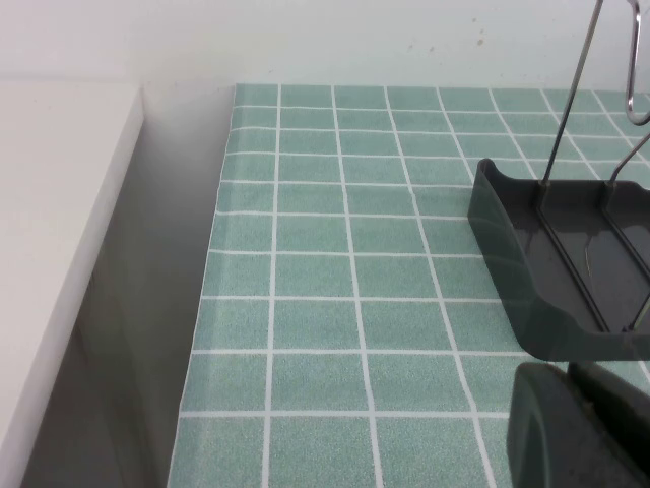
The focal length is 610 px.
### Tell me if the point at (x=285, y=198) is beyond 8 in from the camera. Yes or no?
yes

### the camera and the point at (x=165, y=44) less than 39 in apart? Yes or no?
yes

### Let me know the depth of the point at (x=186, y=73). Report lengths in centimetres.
Somewhere near 58.2 cm.

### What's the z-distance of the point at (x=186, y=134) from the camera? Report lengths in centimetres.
I'd say 62.0 cm.

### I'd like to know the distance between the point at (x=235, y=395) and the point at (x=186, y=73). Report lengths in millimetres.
My estimate is 375 mm.

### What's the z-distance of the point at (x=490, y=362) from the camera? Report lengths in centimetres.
Approximately 33.2 cm.

